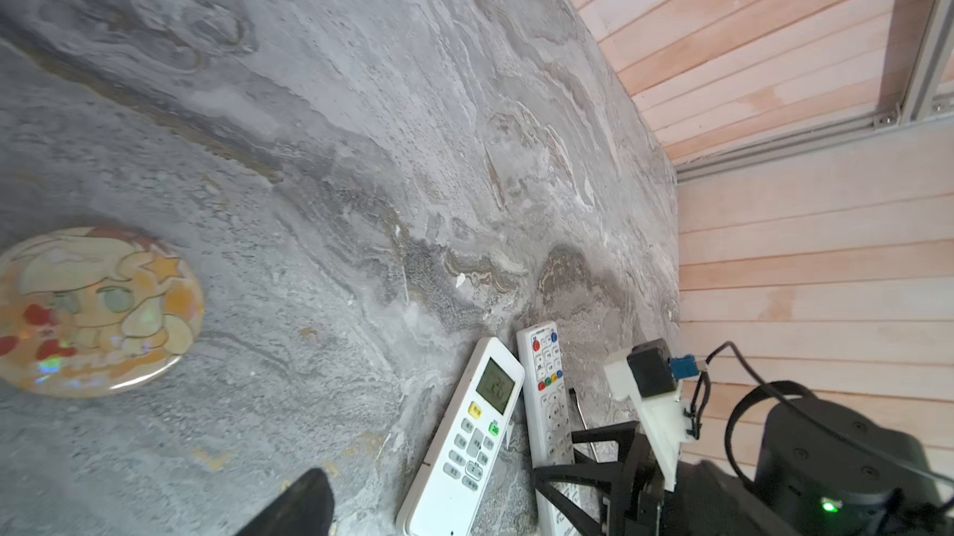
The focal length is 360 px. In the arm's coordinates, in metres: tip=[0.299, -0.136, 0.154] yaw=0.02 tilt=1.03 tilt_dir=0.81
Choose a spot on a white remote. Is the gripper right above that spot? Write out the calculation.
White remote: pixel (445, 493)
Where the gripper would land: (287, 423)
Gap right in the picture: about 0.092 m
Gap up in the picture: about -0.050 m
Picture right, in the arm's axes = (cos(yaw), sin(yaw)) = (cos(0.02), sin(0.02)) = (1.000, 0.020)
Picture up, in the arm's axes = (-sin(yaw), cos(yaw)) = (-0.020, 1.000)
Move = gap right * picture right + gap up * picture up = 0.092 * (1.000, 0.020) + (-0.050) * (-0.020, 1.000) = (0.093, -0.048) m
Target = tip + move = (0.299, -0.136) + (0.093, -0.048) = (0.392, -0.184) m
Length of the move = sqrt(0.093^2 + (-0.048)^2) = 0.105 m
Lined up (within 0.02 m)? 0.105 >= 0.02, so no
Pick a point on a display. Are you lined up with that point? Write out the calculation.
Display: pixel (495, 385)
Where the gripper would land: (287, 423)
Gap right in the picture: about 0.138 m
Gap up in the picture: about 0.009 m
Picture right, in the arm's axes = (cos(yaw), sin(yaw)) = (cos(0.02), sin(0.02)) = (1.000, 0.020)
Picture up, in the arm's axes = (-sin(yaw), cos(yaw)) = (-0.020, 1.000)
Move = gap right * picture right + gap up * picture up = 0.138 * (1.000, 0.020) + 0.009 * (-0.020, 1.000) = (0.138, 0.012) m
Target = tip + move = (0.299, -0.136) + (0.138, 0.012) = (0.437, -0.124) m
Length of the move = sqrt(0.138^2 + 0.012^2) = 0.139 m
Lined up (within 0.02 m)? 0.139 >= 0.02, so no
